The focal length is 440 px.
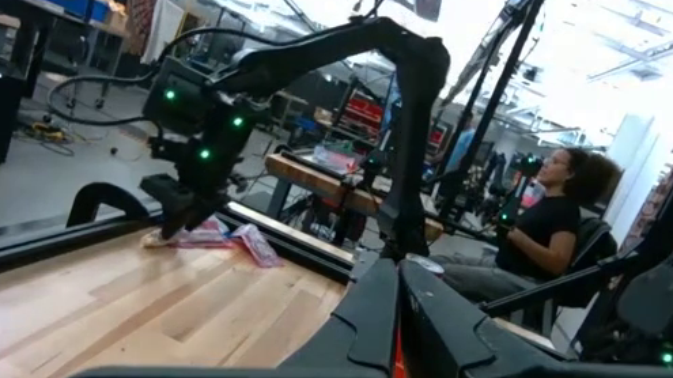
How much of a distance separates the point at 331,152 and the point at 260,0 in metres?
3.453

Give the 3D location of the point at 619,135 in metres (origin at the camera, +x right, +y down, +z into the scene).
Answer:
(2.900, -0.552, 4.354)

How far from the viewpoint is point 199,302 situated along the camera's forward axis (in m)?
0.520

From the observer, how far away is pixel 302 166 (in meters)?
1.912

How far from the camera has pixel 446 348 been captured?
0.066 m

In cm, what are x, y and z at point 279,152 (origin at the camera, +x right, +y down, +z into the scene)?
(-24.6, -15.6, 195.4)

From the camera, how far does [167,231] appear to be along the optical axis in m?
0.600

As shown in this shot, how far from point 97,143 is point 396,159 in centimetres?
434.3

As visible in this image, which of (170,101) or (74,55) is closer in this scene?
(170,101)

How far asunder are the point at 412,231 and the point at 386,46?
0.286m

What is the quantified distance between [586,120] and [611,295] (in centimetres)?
446.9

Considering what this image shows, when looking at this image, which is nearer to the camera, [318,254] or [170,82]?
[170,82]

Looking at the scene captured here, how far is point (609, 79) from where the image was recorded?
4331mm

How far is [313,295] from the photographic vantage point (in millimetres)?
655

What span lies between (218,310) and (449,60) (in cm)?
46.0

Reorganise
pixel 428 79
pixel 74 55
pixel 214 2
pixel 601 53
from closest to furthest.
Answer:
pixel 428 79 → pixel 601 53 → pixel 74 55 → pixel 214 2

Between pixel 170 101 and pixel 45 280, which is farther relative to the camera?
pixel 170 101

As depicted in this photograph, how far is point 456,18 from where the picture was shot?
15.337ft

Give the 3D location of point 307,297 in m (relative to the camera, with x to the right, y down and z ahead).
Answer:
(-0.041, 0.158, 0.642)

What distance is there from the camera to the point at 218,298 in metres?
0.543

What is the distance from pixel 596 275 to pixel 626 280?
1.75 inches

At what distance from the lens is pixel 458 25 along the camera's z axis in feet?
15.378

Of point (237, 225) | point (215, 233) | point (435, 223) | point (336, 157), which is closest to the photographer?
point (215, 233)
